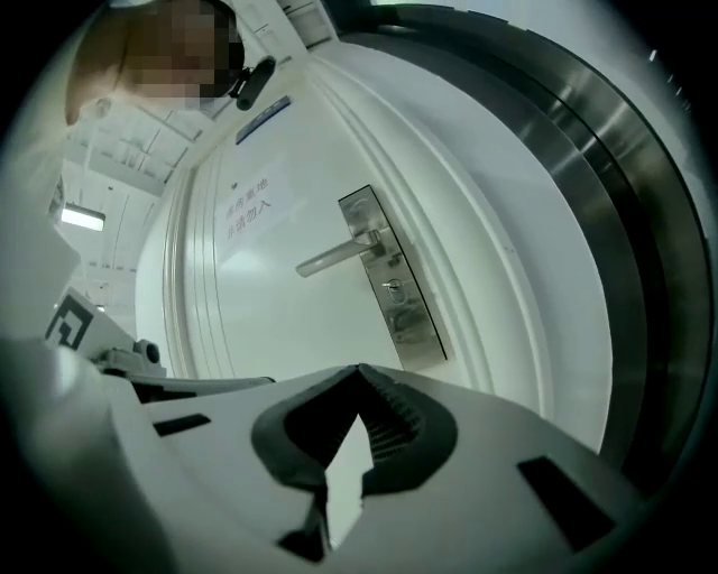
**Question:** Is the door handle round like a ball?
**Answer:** No, it's a lever.

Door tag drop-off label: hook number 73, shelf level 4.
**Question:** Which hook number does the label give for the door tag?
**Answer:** The label gives hook number 73.

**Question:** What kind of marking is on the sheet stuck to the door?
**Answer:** Printed Chinese characters

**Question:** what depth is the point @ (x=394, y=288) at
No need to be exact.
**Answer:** Roughly 256 mm from the viewpoint.

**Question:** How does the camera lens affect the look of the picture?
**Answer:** Strong fisheye distortion with dark corners

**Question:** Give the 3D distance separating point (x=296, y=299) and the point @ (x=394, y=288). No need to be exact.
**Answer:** approx 188 mm

